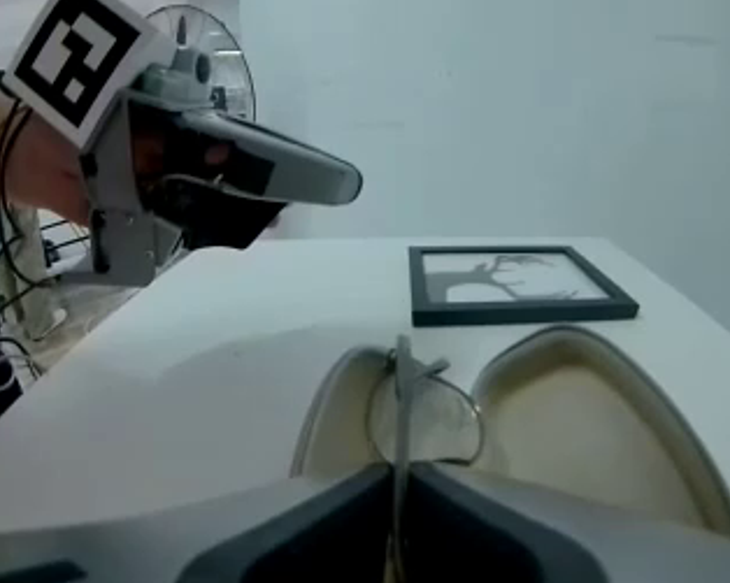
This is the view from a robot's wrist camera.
Q1. distance from camera to point (82, 212)?
A1. It's 18.3 centimeters away.

Q2. Okay, point (136, 384) versus point (603, 108): which one's closer to the camera?
A2. Point (136, 384), it seems.

Q3. camera to point (222, 340) distance pls
A3. About 28.6 centimeters.

Q4. Report the depth value at point (414, 340).
A4. About 26.7 centimeters from the camera.

Q5. Roughly how far is point (603, 108) from point (77, 145) in the actual scene?
A5. Just about 65.6 centimeters.

Q6. How far off is point (77, 145) from whoever took this picture?
A6. 14.4 centimeters.

